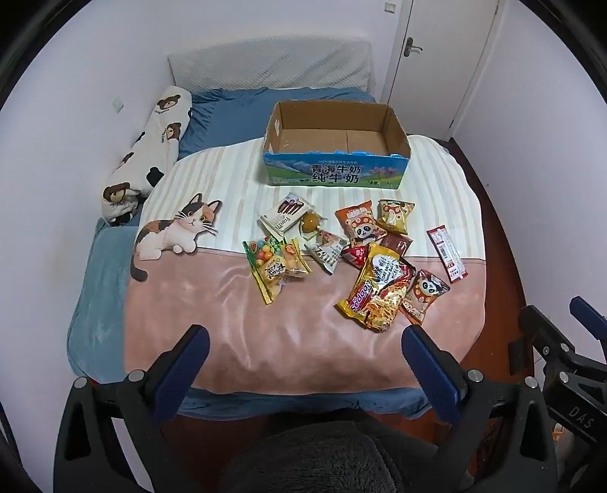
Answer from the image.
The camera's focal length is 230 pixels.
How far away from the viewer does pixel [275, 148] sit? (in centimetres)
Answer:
57.9 centimeters
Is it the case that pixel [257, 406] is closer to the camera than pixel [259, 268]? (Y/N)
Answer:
N
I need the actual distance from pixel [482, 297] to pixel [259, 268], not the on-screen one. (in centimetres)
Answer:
52.8 centimeters
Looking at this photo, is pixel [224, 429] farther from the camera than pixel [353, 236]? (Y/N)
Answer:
Y
